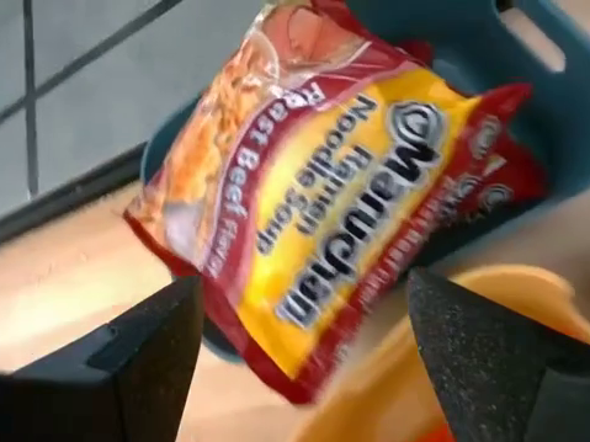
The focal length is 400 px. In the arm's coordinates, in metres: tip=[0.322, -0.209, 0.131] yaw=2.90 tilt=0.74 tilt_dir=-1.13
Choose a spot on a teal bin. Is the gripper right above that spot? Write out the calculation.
Teal bin: at (583, 85)
Going straight down, the gripper lands at: (364, 293)
Gap right in the image ~ 0.080 m
Gap up in the image ~ 0.080 m
Image right, in the arm's axes = (cos(yaw), sin(yaw)) = (cos(2.90), sin(2.90)) = (-0.971, 0.239)
Image up, in the arm's axes = (-sin(yaw), cos(yaw)) = (-0.239, -0.971)
Move = gap right * image right + gap up * image up = 0.080 * (-0.971, 0.239) + 0.080 * (-0.239, -0.971) = (-0.097, -0.059) m
Target = tip + move = (0.322, -0.209) + (-0.097, -0.059) = (0.225, -0.268) m
Length of the move = sqrt((-0.097)**2 + (-0.059)**2) = 0.114 m
Lined up (within 0.02 m)? 0.114 >= 0.02, so no
